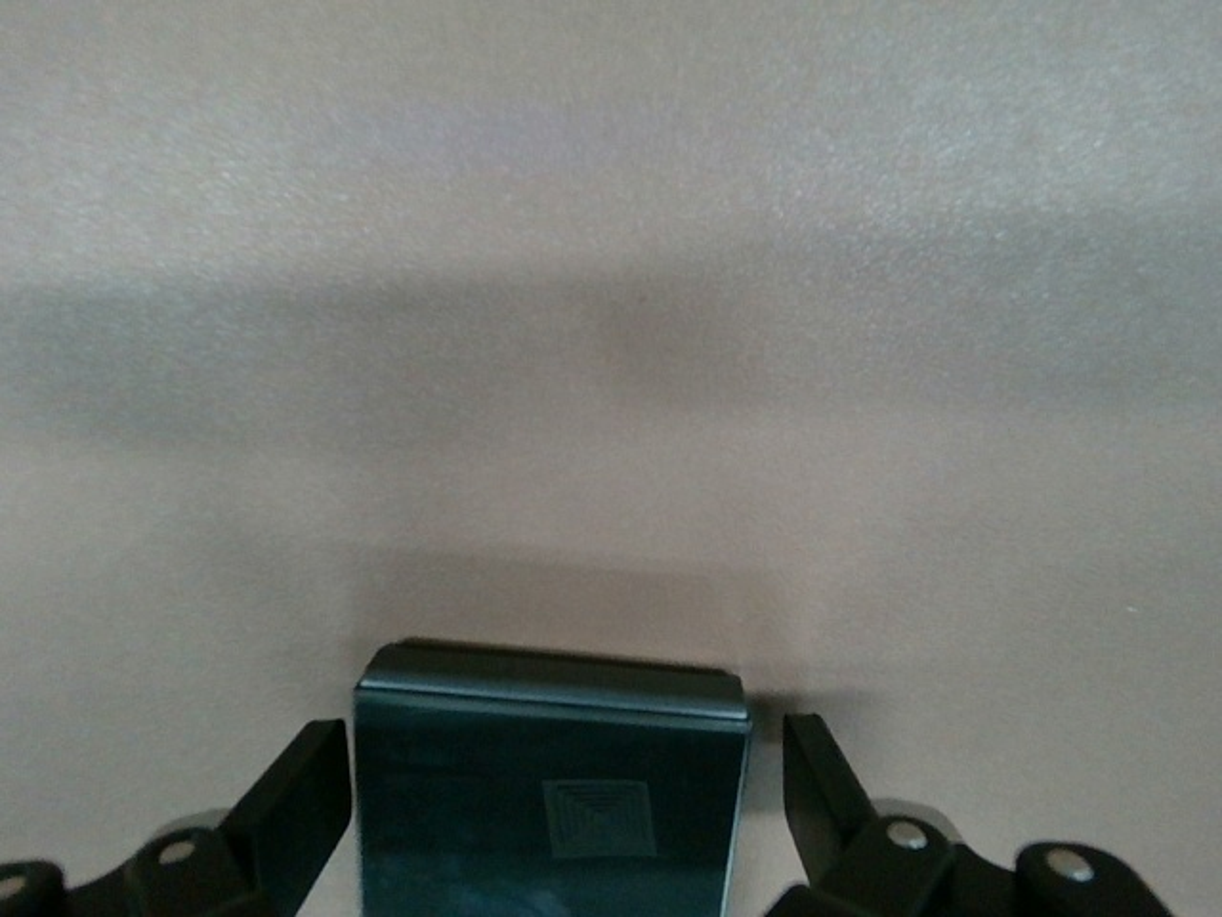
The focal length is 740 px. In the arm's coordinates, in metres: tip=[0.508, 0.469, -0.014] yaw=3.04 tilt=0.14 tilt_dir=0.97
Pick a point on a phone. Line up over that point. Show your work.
Phone: pixel (550, 784)
Going straight down, the gripper lands at: (567, 730)
Gap right in the picture ≈ 0.002 m
Gap up in the picture ≈ 0.009 m, ignoring height (the point only appears below the landing spot because of the viewpoint)
Picture right, in the arm's axes = (cos(yaw), sin(yaw)) = (cos(3.04), sin(3.04)) = (-0.995, 0.101)
Picture up, in the arm's axes = (-sin(yaw), cos(yaw)) = (-0.101, -0.995)
Move = gap right × picture right + gap up × picture up = 0.002 × (-0.995, 0.101) + 0.009 × (-0.101, -0.995) = (-0.003, -0.009) m
Goal = tip + move = (0.508, 0.469) + (-0.003, -0.009) = (0.505, 0.460) m
Distance to move = √((-0.003)² + (-0.009)²) = 0.009 m
Already lined up (within 0.02 m)? 0.009 < 0.02, so yes
